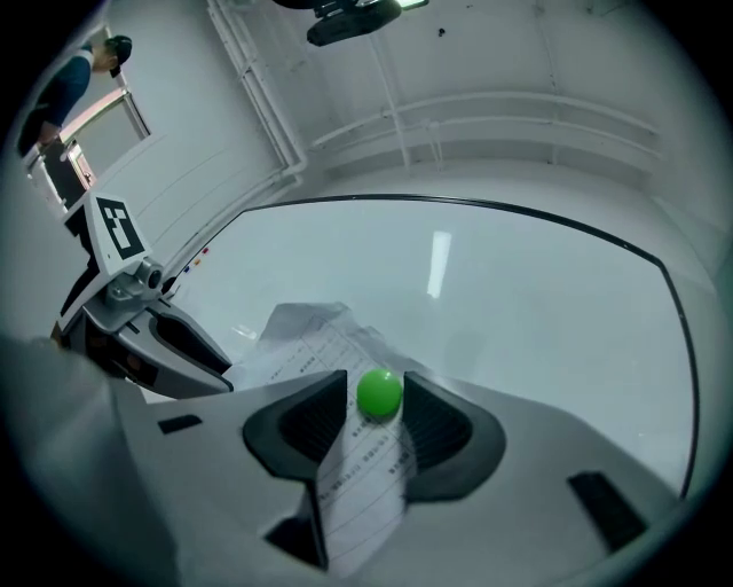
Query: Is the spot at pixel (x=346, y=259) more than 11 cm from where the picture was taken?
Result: Yes.
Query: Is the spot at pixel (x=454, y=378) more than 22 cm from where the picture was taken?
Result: No.
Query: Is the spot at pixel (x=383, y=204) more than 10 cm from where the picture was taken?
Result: Yes.
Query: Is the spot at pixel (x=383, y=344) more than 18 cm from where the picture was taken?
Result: No.
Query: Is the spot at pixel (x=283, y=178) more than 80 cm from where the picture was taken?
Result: Yes.
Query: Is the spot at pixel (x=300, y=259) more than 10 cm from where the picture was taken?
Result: Yes.
